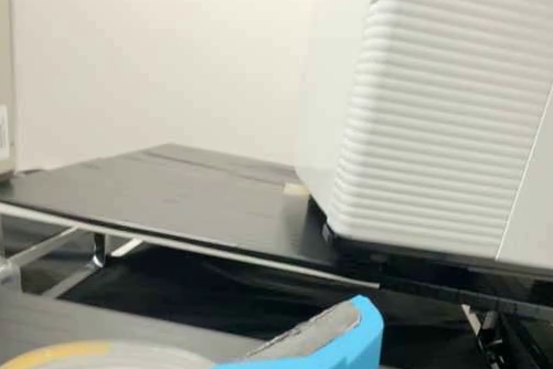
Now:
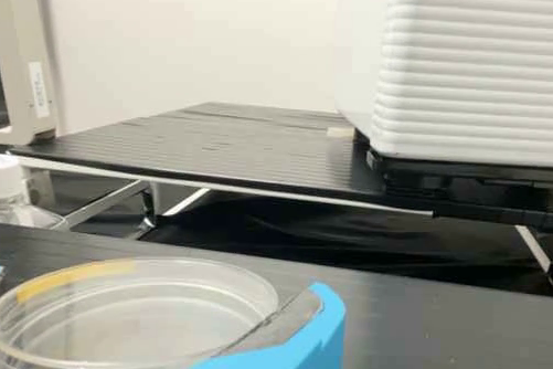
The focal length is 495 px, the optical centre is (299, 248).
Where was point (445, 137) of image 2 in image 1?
[393, 225]
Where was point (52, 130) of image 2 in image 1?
[10, 172]
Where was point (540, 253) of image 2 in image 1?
[471, 316]
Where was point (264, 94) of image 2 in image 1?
[223, 140]
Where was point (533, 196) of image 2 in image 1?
[467, 275]
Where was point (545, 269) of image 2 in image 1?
[476, 331]
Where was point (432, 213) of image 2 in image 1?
[379, 286]
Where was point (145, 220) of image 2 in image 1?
[93, 259]
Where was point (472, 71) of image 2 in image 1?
[420, 171]
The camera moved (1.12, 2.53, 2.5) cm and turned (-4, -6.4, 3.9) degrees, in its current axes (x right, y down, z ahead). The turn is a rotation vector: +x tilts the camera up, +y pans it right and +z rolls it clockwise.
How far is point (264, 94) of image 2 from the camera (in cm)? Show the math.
Same point in image 1: (223, 140)
Lens distortion: small
Without the rotation = (223, 140) rotated by (4, 6.4, -3.9) degrees = (270, 108)
Shift in y = 108 − 94 = 14 px
Pixels from centre = 108 − 248 = -140 px
Depth = (focal length × move down − pixels from centre × move ahead) / shift = (495 × 2.53 − (-140) × 2.5) / 14 = (1252.35 − (-350)) / 14 = 1602.35 / 14 = 114.5 cm
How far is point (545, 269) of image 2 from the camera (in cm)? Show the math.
Same point in image 1: (476, 331)
Lens distortion: small
Without the rotation = (476, 331) rotated by (4, 6.4, -3.9) degrees = (544, 284)
Shift in y = 284 − 269 = 15 px
Pixels from centre = 284 − 248 = 36 px
Depth = (focal length × move down − pixels from centre × move ahead) / shift = (495 × 2.53 − 36 × 2.5) / 15 = (1252.35 − 90) / 15 = 1162.35 / 15 = 77.5 cm
